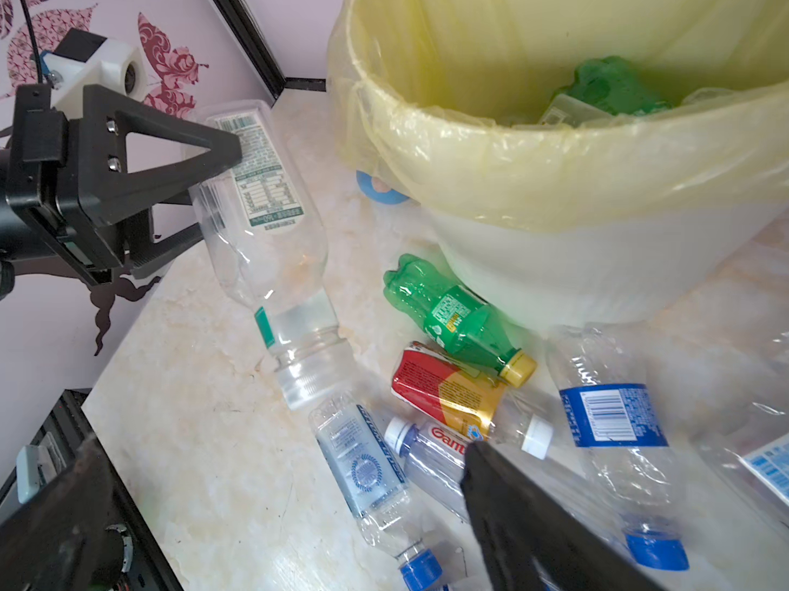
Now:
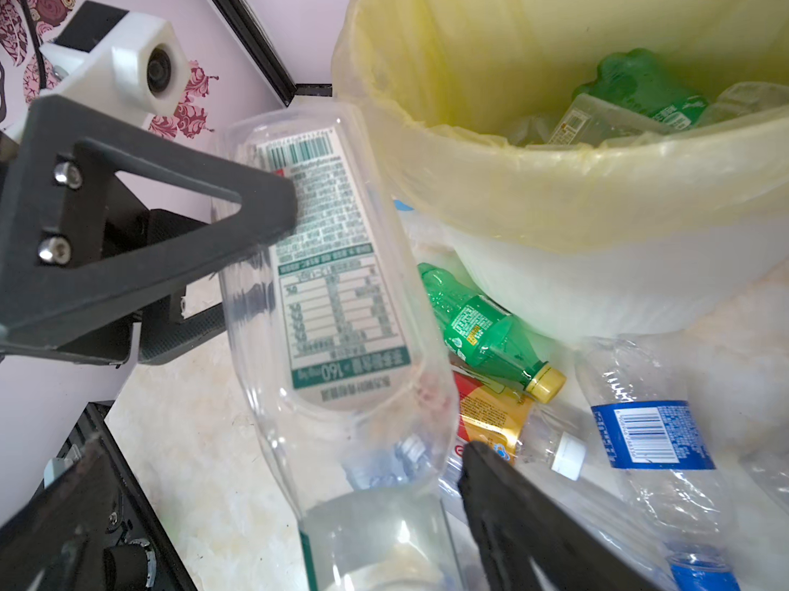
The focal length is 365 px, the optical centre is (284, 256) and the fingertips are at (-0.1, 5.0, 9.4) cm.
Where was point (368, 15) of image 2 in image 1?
[365, 4]
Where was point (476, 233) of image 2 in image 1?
[460, 215]
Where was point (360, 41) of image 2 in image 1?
[356, 28]
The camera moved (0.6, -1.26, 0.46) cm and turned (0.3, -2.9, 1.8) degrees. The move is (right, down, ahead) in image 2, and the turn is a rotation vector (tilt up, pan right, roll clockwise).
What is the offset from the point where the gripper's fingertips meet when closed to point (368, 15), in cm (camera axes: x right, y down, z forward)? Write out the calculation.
In image 1: (365, 4)
Lens distortion: small
Without the rotation = (365, 4) rotated by (-0.3, 2.9, -1.8) degrees = (376, 1)
Disparity in y = 1 - 15 = -14 px
Pixels from centre = 1 - 256 = -255 px
Depth = (focal length * move down - pixels from centre * move ahead) / disparity = (365 * (-1.26) - (-255) * 0.46) / (-14) = (-459.9 - (-117.3)) / (-14) = -342.6 / (-14) = 24.5 cm
Right of the camera ~ 5.7 cm
Down from the camera ~ -15.2 cm
Offset = (right, down, depth) - fingertips = (5.7, -15.2, 24.5) - (-0.1, 5.0, 9.4) = (5.8, -20.2, 15.1) cm
Between the fingers? no
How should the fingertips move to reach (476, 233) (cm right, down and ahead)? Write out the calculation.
In image 1: (460, 215)
Lens distortion: small
Without the rotation = (460, 215) rotated by (-0.3, 2.9, -1.8) degrees = (482, 210)
Disparity in y = 210 - 233 = -23 px
Pixels from centre = 210 - 256 = -46 px
Depth = (focal length * move down - pixels from centre * move ahead) / disparity = (365 * (-1.26) - (-46) * 0.46) / (-23) = (-459.9 - (-21.16)) / (-23) = -438.74 / (-23) = 19.1 cm
Right of the camera = (x - centre x) * depth / focal length = (476 - 284) * 19.1 / 365 = 10.0 cm
Down from the camera = (y - centre y) * depth / focal length = (233 - 256) * 19.1 / 365 = -1.2 cm
Offset = (right, down, depth) - fingertips = (10.0, -1.2, 19.1) - (-0.1, 5.0, 9.4) = (10.1, -6.2, 9.7) cm
Between the fingers? no
